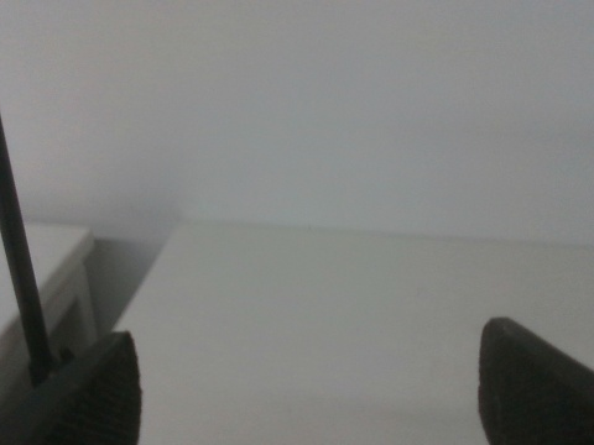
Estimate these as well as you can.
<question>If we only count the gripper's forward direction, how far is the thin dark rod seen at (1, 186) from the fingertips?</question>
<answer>0.331 meters</answer>
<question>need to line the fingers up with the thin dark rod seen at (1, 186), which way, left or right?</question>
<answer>left</answer>
